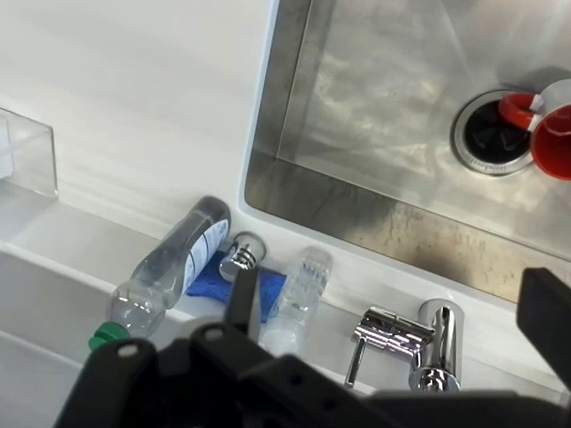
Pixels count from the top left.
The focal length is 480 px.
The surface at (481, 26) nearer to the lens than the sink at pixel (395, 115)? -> Yep.
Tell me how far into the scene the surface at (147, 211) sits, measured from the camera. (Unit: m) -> 0.643m.
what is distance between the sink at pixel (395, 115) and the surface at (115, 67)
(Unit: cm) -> 35.5cm.
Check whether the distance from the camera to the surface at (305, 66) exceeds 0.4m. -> Yep.
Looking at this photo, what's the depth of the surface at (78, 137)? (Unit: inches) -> 24.3in.
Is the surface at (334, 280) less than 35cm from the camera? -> Nope.
